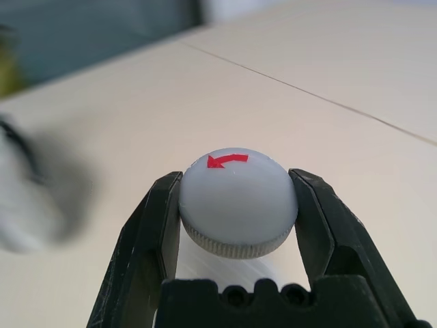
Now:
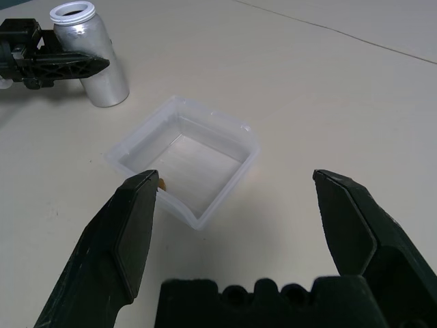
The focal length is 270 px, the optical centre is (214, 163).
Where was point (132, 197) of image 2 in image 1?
on the gripper
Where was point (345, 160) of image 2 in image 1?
hidden
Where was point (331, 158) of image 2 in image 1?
hidden
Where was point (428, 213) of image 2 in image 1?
out of view
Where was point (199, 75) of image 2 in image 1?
hidden
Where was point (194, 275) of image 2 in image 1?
out of view
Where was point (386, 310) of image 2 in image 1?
on the gripper
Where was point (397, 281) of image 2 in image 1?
on the gripper
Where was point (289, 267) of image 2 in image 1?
out of view
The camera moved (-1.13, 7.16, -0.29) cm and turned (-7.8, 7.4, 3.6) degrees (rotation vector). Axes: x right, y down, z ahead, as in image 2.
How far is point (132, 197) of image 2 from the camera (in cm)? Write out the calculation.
In image 1: it moves with the camera, so can't triangulate
Estimated depth ≈ 9.4 cm
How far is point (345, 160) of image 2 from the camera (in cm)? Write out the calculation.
In image 1: hidden, so can't triangulate
Estimated depth ≈ 26.3 cm
